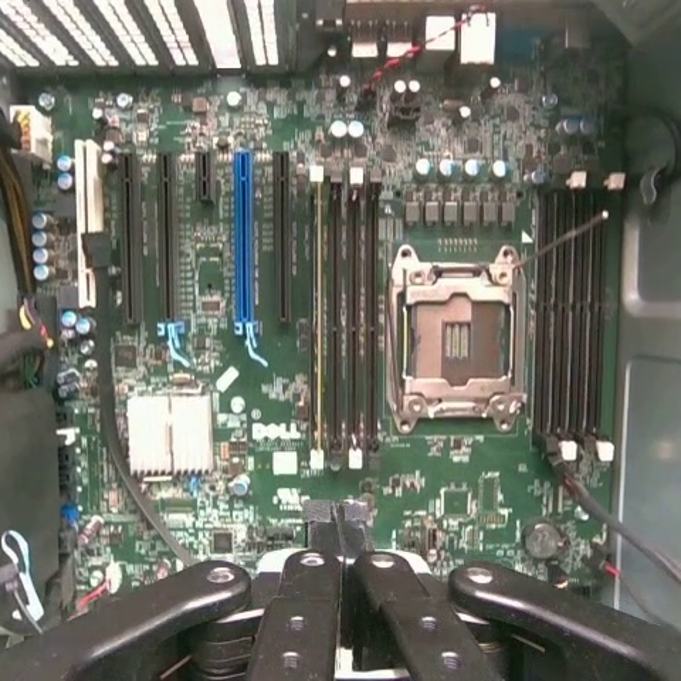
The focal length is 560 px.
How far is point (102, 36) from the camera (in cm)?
25.5
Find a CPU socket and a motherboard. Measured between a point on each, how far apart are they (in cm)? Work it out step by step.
CPU socket: at (454, 312), depth ~ 30.7 cm
Motherboard: at (346, 322), depth ~ 30.7 cm
Gap in the image plane ~ 5.9 cm
Depth gap = 30.7 - 30.7 = 0.0 cm
Distance = sqrt(gap in the image plane**2 + depth gap**2) = sqrt(5.9**2 + 0.0**2) = 5.9 cm
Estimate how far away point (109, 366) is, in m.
0.305
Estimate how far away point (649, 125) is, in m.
0.287
